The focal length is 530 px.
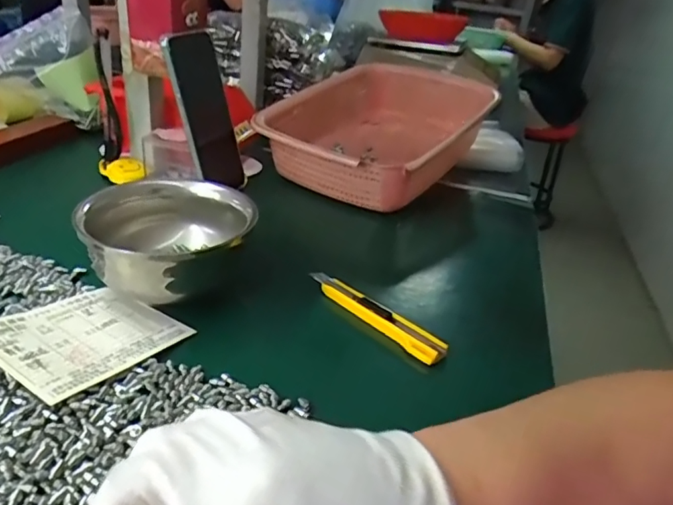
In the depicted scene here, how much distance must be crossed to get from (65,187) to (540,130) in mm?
2153

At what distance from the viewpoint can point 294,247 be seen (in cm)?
62.2

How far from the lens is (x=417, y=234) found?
0.571 m

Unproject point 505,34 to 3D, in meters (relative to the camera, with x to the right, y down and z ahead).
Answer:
(0.692, -0.893, 2.159)

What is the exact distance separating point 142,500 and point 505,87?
200.2cm

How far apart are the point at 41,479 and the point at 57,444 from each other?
0.074 ft

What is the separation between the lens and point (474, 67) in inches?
46.64

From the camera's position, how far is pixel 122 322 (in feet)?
1.193

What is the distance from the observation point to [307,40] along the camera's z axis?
0.809 m

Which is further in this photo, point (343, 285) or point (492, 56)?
point (492, 56)

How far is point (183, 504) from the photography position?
0.509 feet

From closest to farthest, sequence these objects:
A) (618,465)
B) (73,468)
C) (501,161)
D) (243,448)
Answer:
(243,448) → (618,465) → (73,468) → (501,161)

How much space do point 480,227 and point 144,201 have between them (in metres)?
0.350

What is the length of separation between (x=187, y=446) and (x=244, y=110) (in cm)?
57.5

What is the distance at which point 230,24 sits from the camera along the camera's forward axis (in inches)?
31.63

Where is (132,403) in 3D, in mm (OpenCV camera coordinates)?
(-117, 87, 303)

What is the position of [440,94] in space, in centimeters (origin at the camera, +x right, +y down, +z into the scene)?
(14.5, -22.0, 73.4)

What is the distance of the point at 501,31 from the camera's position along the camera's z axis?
2182mm

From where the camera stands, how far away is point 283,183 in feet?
2.056

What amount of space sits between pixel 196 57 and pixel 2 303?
0.924 feet

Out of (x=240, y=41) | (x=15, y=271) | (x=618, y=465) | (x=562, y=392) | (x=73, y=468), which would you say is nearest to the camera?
(x=618, y=465)

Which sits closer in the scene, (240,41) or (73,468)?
(73,468)

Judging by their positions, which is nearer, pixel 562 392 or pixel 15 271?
pixel 562 392
